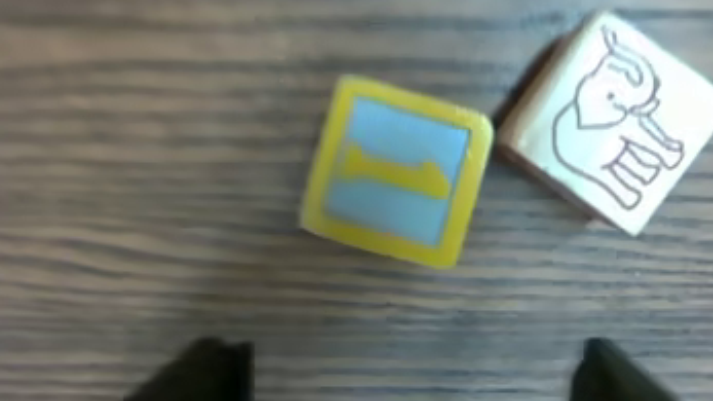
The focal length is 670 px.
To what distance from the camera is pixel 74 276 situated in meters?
0.162

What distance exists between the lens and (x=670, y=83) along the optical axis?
11.5 centimetres

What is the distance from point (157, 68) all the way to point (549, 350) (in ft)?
0.363

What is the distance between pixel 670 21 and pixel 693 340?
71 mm

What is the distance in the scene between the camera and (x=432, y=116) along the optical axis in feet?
0.398

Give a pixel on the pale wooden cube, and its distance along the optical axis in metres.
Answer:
[615,122], 0.116 metres

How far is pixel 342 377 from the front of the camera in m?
0.157

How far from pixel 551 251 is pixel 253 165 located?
2.77 inches

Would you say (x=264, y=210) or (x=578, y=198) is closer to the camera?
(x=578, y=198)

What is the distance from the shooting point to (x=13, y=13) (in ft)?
0.522

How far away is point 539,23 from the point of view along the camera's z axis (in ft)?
0.478

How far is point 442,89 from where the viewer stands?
0.149 m

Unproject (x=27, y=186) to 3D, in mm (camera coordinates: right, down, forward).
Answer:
(-78, -4, 162)

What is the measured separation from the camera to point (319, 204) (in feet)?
0.409

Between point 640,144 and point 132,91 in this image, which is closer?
point 640,144

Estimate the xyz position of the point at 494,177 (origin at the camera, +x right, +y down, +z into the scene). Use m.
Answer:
(0.031, -0.005, 0.149)

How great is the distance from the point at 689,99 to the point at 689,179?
0.117 ft
